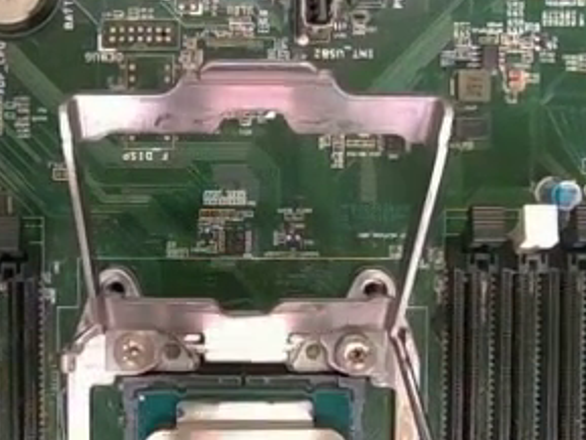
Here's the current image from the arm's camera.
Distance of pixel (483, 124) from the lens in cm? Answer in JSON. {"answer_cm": 17.7}
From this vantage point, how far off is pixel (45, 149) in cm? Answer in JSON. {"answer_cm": 16.9}
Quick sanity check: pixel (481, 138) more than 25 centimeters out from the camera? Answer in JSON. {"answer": false}
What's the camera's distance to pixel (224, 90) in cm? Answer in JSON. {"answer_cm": 17.0}
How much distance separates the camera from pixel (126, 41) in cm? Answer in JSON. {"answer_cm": 17.0}
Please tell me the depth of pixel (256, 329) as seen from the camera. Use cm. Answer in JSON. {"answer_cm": 16.6}
